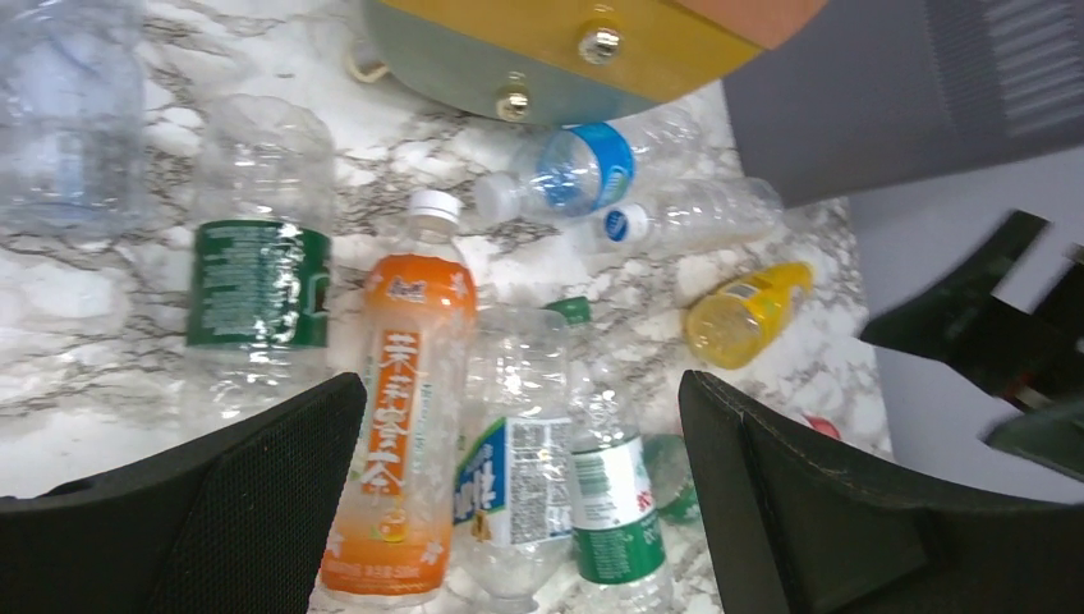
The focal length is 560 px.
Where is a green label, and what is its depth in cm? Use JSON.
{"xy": [261, 278], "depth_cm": 24.2}
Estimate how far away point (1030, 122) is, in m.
0.431
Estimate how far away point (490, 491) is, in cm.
31.1
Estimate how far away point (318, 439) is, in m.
0.120
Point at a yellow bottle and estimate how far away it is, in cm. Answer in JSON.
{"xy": [743, 314], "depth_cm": 47.1}
